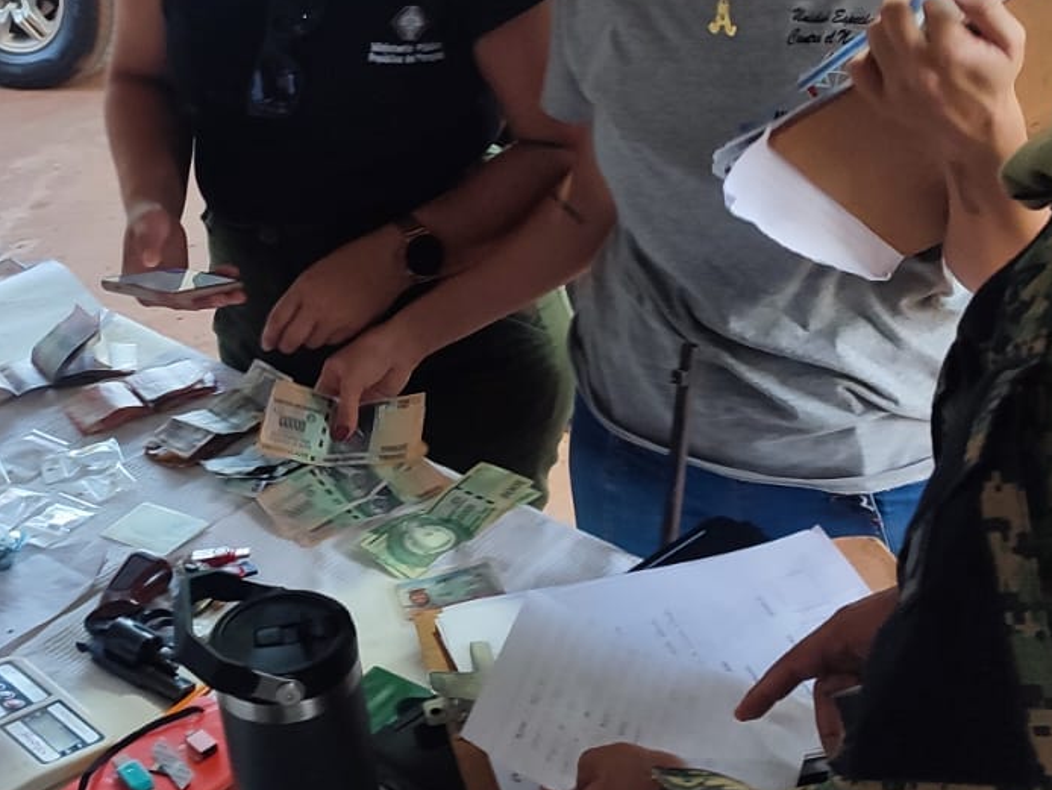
### Which of the black thermos tumbler and the handwritten paper @ 663,661 is at the greater distance from the camera? Reply in plain English.
When the black thermos tumbler and the handwritten paper @ 663,661 are compared by camera distance, the farther is the handwritten paper.

### Can you estimate how far the black thermos tumbler @ 299,761 is from pixel 437,156 (metres)? Reply in plain English.
Pixel 437,156 and the black thermos tumbler @ 299,761 sit about 0.82 metres from each other.

### Is pixel 437,156 nearer the camera than pixel 309,661 is? Yes or no?
no

### What's the distance to pixel 426,281 from the camera position (metres)? Reply in plain English.
From the lens, pixel 426,281 is about 1.60 metres away.

### How far is pixel 441,235 from where the picture was taken (metres)? Reply in plain English.
The scene depth at pixel 441,235 is 1.59 metres.

